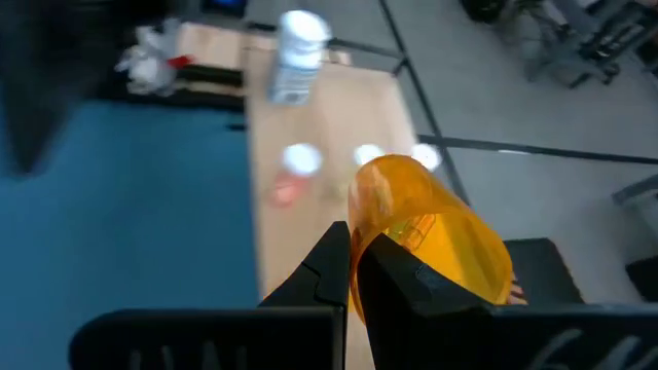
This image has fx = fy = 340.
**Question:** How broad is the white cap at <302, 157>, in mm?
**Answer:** 29 millimeters.

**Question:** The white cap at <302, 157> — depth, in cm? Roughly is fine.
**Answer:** 25 centimeters.

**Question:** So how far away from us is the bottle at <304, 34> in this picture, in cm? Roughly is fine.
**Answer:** 29 centimeters.

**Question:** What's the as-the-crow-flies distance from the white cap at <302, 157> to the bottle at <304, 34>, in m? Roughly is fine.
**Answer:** 0.12 meters.

